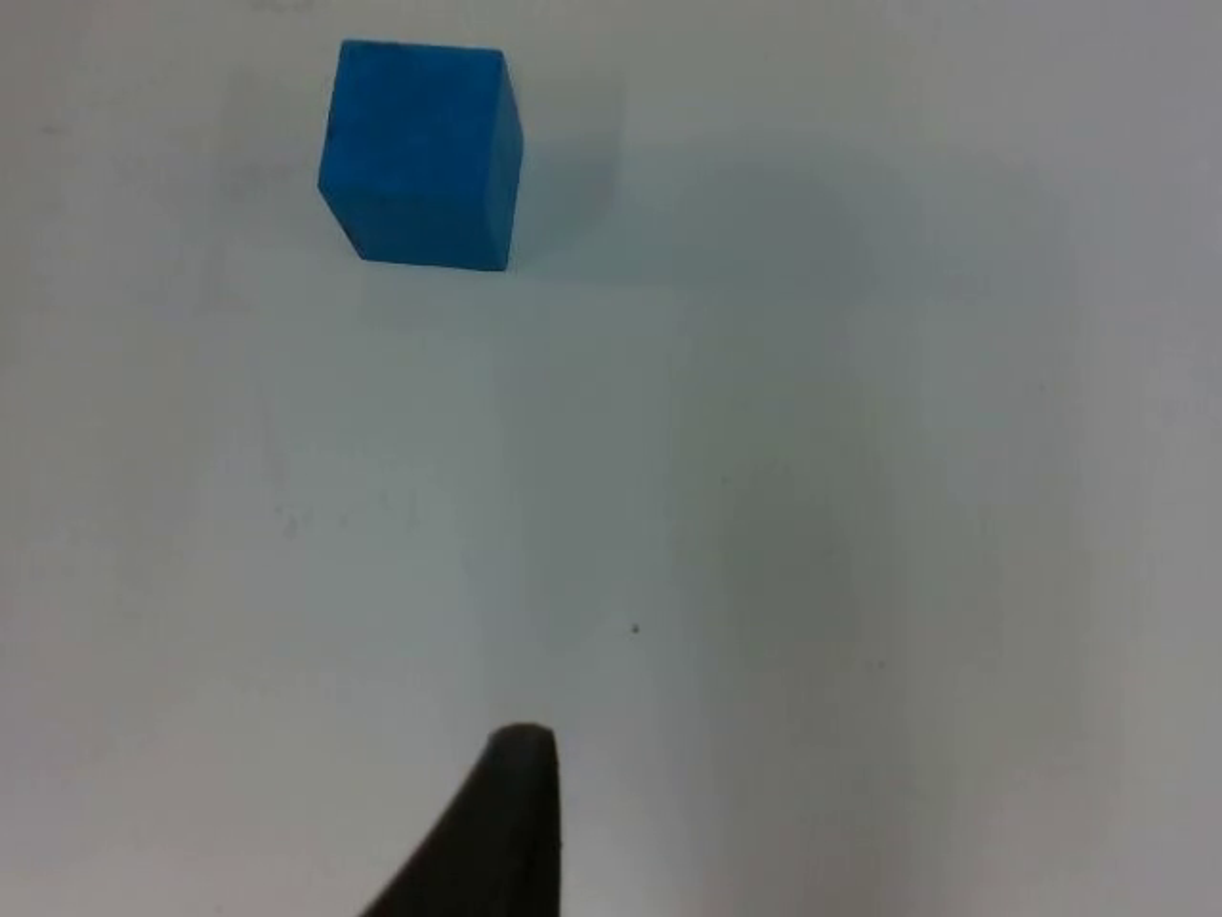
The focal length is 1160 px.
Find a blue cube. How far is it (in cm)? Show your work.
Location: (422, 153)
Edges: (412, 262), (430, 47)
Size in pixels = sqrt((430 - 412)^2 + (262 - 47)^2) = 216 px
Physical size ≈ 6.6 cm
Distance = focal length * physical size / size in pixels = 1160 * 6.6 / 216 = 35.4 cm
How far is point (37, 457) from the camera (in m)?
0.376
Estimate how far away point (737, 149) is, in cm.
40.1
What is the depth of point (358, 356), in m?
0.382
